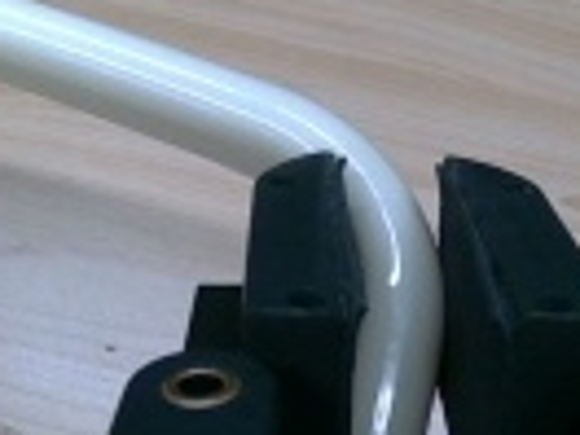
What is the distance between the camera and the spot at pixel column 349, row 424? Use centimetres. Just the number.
7.7
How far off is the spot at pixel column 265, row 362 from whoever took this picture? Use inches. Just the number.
2.9
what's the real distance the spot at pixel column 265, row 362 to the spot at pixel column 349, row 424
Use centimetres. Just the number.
0.9
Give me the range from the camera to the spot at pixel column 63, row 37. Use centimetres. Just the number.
10.8
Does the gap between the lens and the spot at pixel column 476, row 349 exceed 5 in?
no
